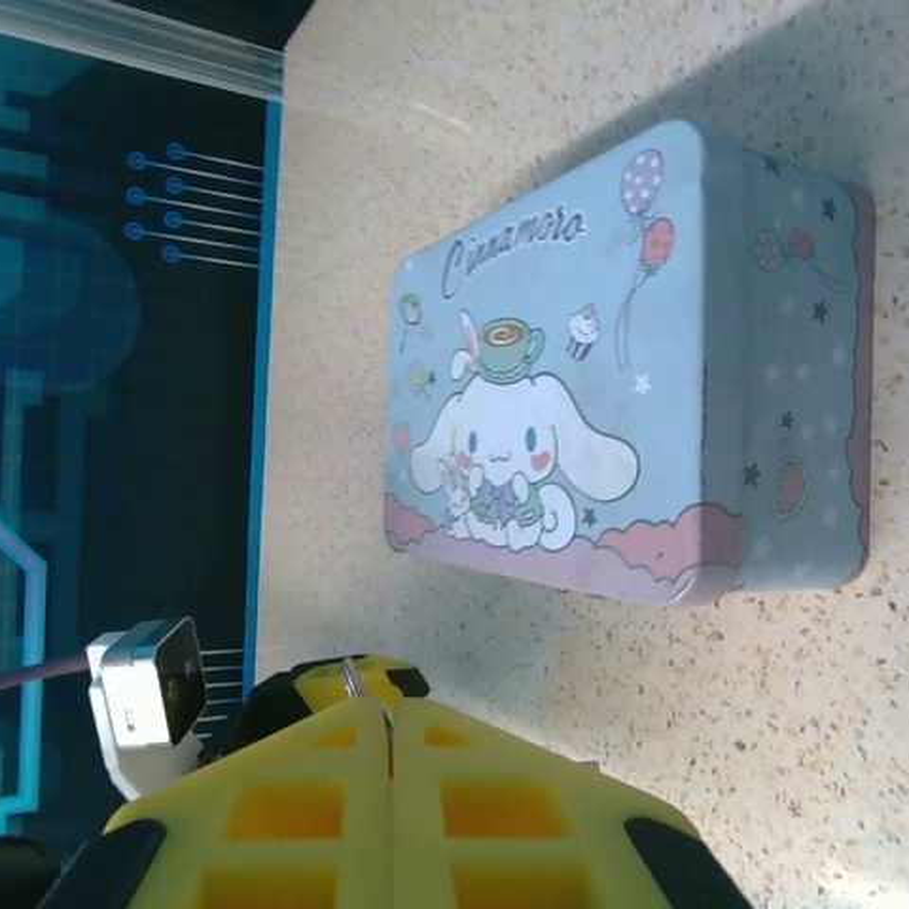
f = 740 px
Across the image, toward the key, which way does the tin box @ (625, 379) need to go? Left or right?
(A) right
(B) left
(B)

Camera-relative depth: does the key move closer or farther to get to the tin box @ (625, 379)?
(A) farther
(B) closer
(B)

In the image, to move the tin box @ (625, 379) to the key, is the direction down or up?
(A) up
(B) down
(B)

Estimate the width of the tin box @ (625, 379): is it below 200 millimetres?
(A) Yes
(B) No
(A)

